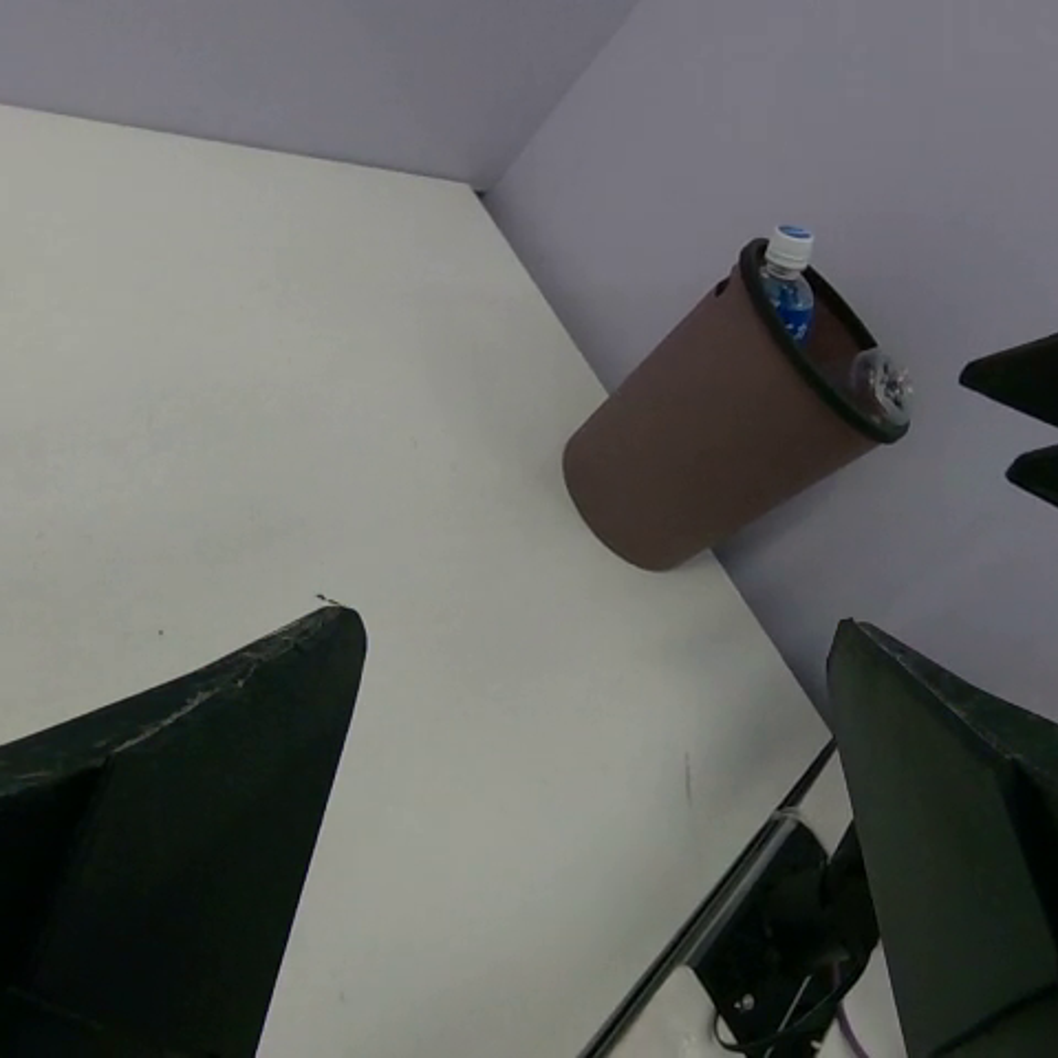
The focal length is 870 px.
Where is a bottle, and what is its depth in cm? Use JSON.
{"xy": [790, 247], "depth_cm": 62.2}
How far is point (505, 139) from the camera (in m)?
0.909
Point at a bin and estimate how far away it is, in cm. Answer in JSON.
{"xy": [730, 419], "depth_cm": 65.2}
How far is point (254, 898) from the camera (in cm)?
11.0
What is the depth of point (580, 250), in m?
0.929
